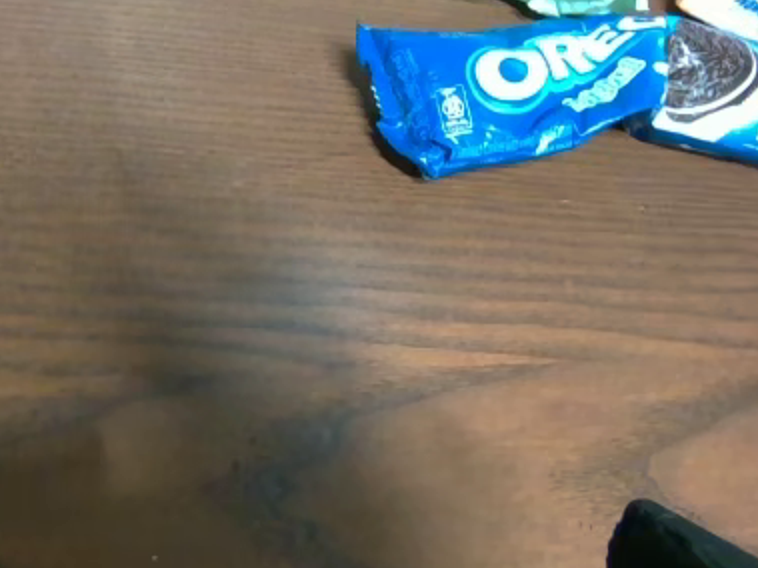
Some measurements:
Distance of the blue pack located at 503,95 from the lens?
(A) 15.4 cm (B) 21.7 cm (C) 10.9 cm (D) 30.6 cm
B
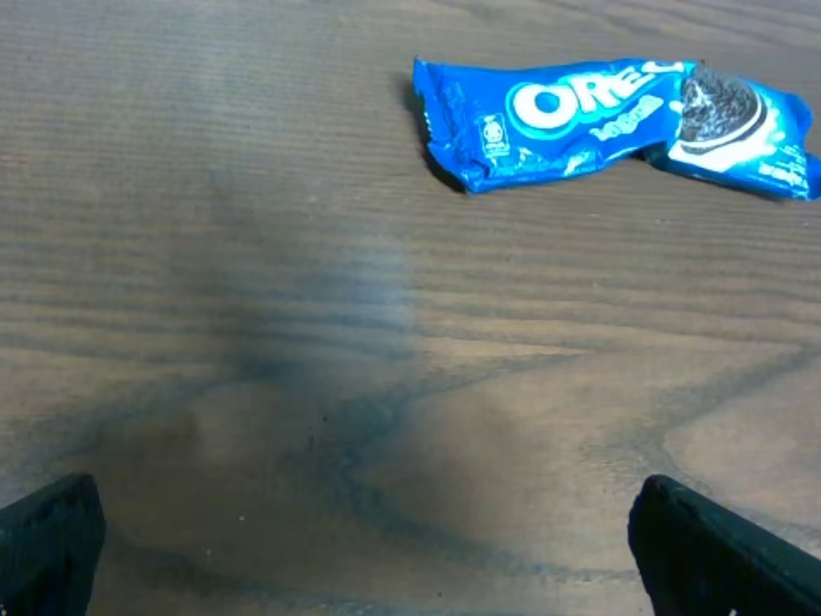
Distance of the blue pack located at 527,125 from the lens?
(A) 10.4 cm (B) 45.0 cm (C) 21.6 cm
C
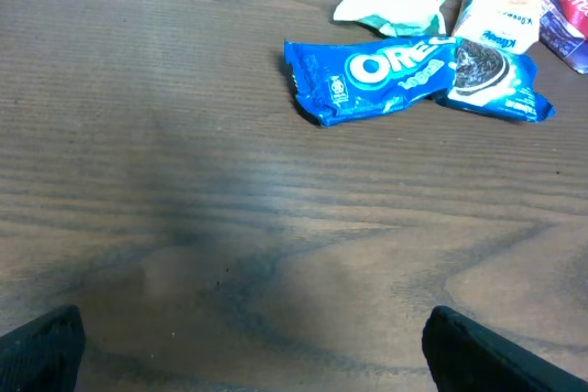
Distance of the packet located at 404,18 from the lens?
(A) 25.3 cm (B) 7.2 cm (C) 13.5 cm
A
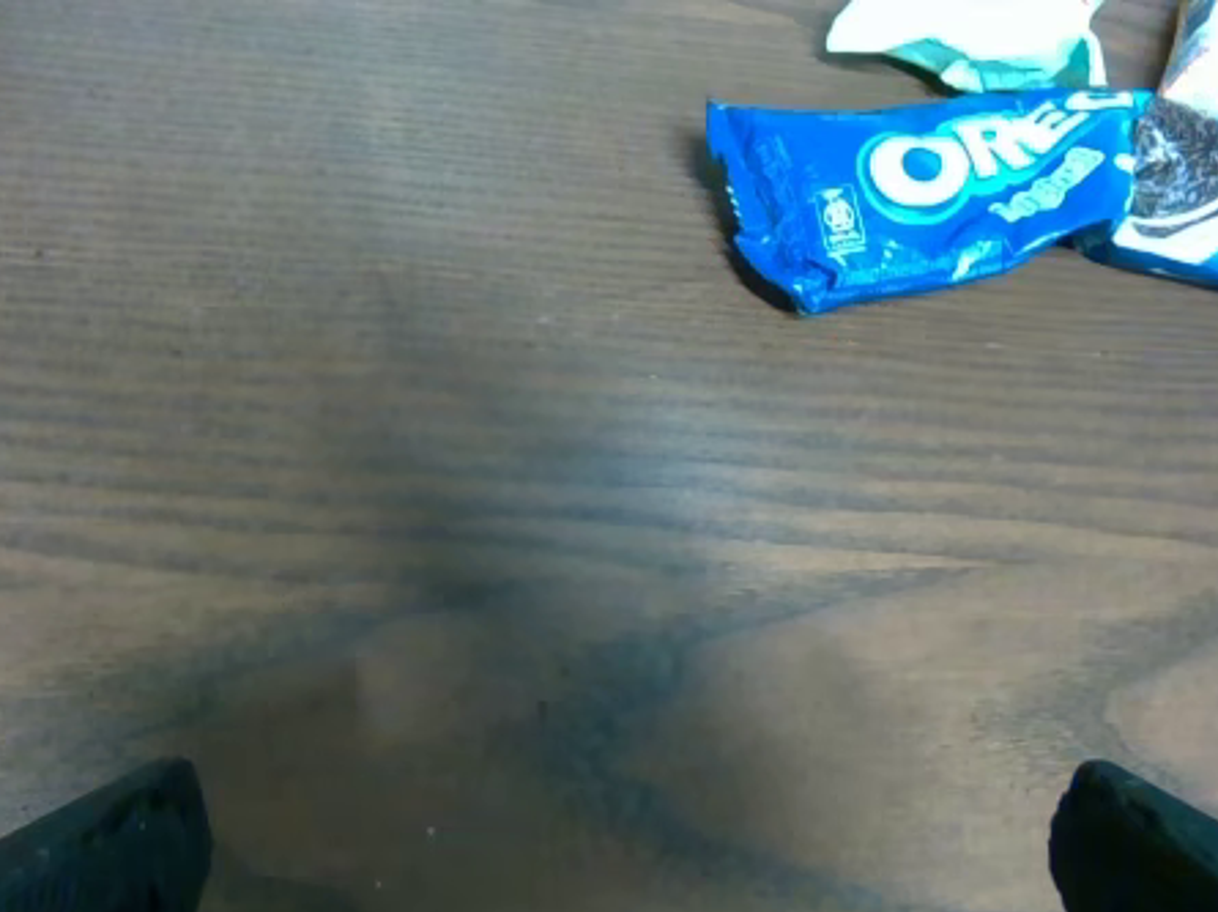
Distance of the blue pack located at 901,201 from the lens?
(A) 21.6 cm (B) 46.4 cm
A
